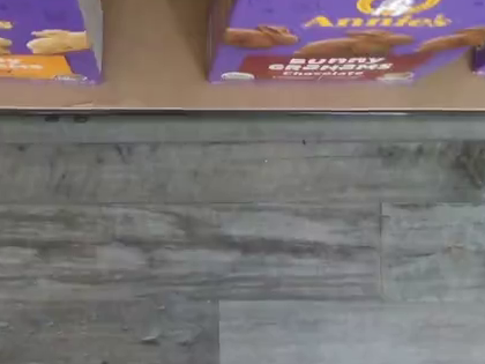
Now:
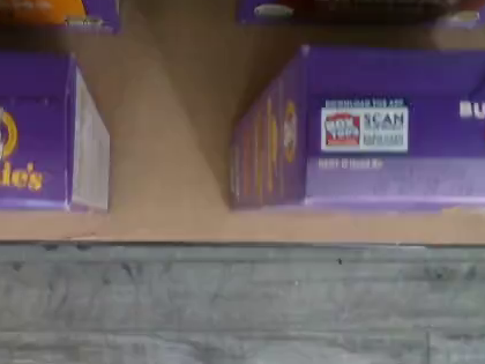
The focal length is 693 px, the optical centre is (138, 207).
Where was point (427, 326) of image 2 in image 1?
[380, 197]
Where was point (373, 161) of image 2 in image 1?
out of view
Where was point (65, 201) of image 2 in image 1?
out of view
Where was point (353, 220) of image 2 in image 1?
[311, 88]
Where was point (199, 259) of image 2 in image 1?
[181, 141]
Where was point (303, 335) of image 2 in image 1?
[271, 206]
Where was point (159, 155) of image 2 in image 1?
[145, 33]
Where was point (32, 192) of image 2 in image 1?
out of view
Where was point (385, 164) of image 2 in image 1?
out of view
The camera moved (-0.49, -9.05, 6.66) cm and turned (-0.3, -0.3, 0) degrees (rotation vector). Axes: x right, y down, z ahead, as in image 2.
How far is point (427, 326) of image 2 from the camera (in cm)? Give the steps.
In image 1: (380, 197)
Lens distortion: small
With the camera's turn undone = (380, 197) rotated by (0.3, 0.3, 0) degrees = (384, 193)
Disparity in y = 193 - 326 = -133 px
Pixels from centre = 193 - 207 = -14 px
Depth = (focal length · move down - pixels from centre · move ahead) / disparity = (693 · (-9.05) - (-14) · 6.66) / (-133) = (-6271.65 - (-93.24)) / (-133) = -6178.41 / (-133) = 46.5 cm
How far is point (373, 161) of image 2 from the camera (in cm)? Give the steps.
In image 1: out of view, so can't triangulate
Estimated depth ≈ 20.4 cm
